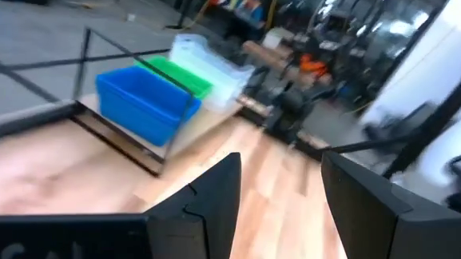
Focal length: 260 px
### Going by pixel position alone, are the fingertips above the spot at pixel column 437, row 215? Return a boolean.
true

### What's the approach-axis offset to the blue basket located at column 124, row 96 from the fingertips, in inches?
12.1 inches

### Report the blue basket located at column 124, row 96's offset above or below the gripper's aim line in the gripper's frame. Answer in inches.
2.1 inches down

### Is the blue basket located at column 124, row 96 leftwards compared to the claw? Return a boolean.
true

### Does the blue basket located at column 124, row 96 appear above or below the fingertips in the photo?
above

